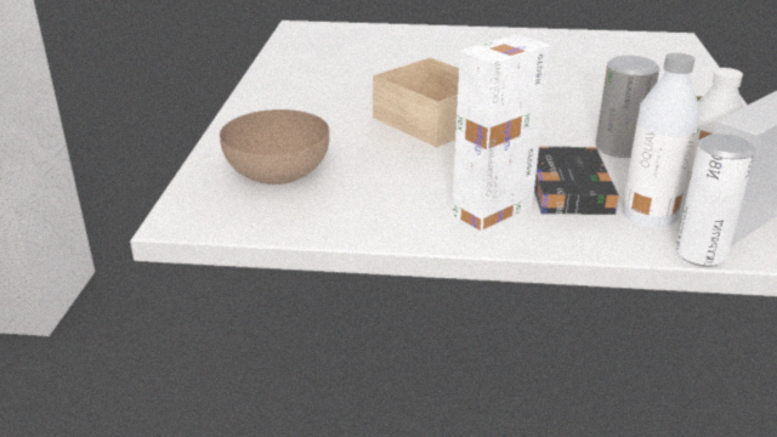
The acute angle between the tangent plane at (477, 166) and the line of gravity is 0°.
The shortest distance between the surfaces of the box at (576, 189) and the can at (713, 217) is 8 centimetres.
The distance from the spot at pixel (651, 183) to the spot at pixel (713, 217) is 9 centimetres.
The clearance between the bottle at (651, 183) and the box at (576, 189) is 1 centimetre.
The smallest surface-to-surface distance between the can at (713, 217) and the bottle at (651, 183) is 4 centimetres.
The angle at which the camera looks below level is 31°.
